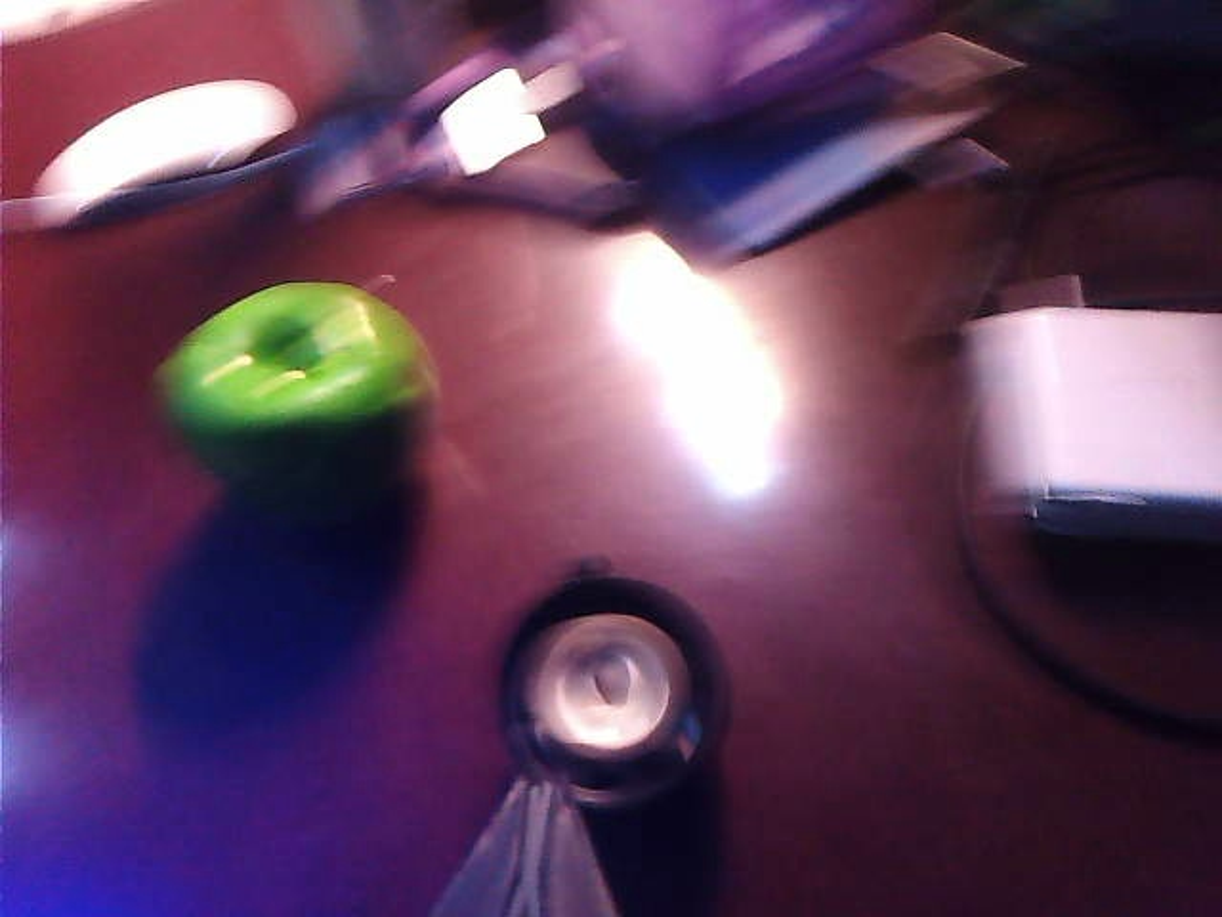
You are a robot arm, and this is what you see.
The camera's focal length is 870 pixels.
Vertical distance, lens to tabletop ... 27 centimeters.
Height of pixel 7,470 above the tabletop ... 0 centimeters.
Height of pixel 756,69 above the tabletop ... 5 centimeters.
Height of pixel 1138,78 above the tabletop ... 2 centimeters.
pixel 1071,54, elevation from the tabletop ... 3 centimeters.
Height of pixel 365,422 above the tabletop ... 5 centimeters.
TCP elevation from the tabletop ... 17 centimeters.
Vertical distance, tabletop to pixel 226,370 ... 7 centimeters.
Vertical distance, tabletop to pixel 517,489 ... 0 centimeters.
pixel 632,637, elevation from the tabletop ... 4 centimeters.
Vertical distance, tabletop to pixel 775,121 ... 2 centimeters.
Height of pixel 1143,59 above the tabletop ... 3 centimeters.
